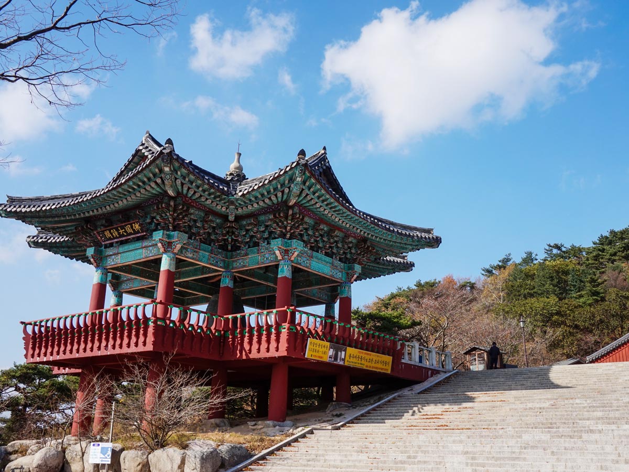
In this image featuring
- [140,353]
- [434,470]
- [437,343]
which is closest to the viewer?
[434,470]

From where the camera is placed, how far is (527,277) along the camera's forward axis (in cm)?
6769

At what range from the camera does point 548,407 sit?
53.4ft

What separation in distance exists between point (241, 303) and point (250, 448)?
10.1m

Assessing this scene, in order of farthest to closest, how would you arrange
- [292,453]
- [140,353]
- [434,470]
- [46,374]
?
1. [46,374]
2. [140,353]
3. [292,453]
4. [434,470]

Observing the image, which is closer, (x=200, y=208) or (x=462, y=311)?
(x=200, y=208)

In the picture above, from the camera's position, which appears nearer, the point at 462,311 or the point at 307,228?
the point at 307,228

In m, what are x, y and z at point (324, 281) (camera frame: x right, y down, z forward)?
(0.39, 1.81, 23.88)

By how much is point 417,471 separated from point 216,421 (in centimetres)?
814

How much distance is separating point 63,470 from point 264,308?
1149 centimetres

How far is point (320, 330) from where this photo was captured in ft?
62.4

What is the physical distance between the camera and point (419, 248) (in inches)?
962

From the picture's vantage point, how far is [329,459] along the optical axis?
569 inches

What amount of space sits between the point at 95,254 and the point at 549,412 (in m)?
16.7

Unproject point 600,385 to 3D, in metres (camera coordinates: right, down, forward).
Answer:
(8.99, 4.68, 18.72)

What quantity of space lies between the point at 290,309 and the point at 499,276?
64.4 meters

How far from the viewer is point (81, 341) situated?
19594 millimetres

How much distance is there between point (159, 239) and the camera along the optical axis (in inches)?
802

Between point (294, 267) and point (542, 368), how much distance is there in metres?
10.3

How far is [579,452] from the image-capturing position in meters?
12.0

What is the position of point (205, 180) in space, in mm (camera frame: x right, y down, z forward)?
(-3566, -1821, 19469)

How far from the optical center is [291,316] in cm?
1852

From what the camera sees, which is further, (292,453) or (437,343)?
(437,343)
